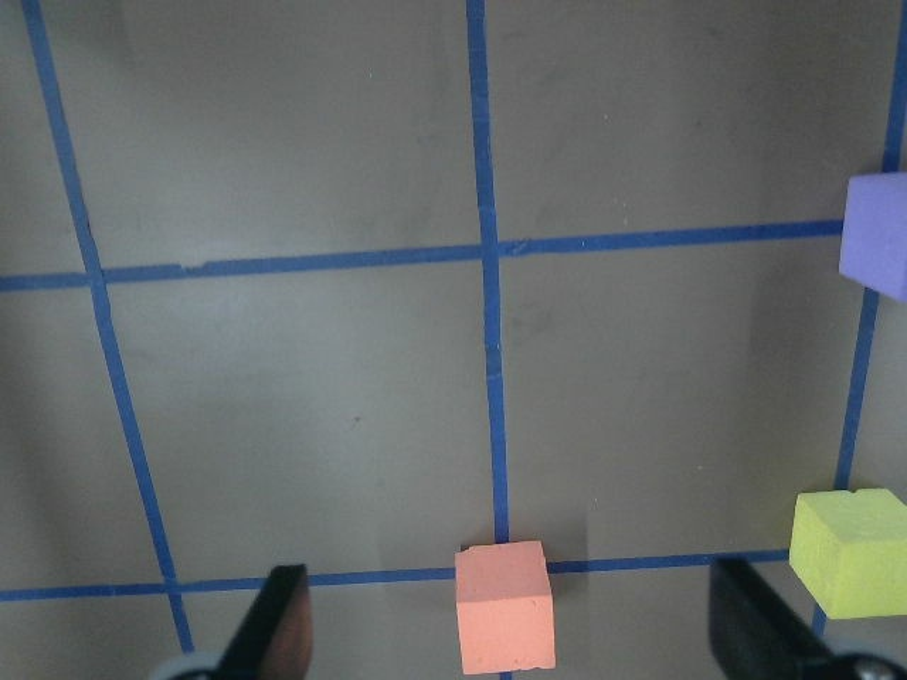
Prompt: Relative to my fingertips, how far to the side is the purple foam cube at [873, 247] in meters? Leave out the unit. Count right as positive.
Response: 0.222

Prompt: Q: how far are the fingertips from the block at [505, 608] in meters? Leave out the unit.
Response: 0.282

Prompt: What is the depth value of the purple foam cube at [873, 247] in meters? Leave out the unit.
Response: 0.368

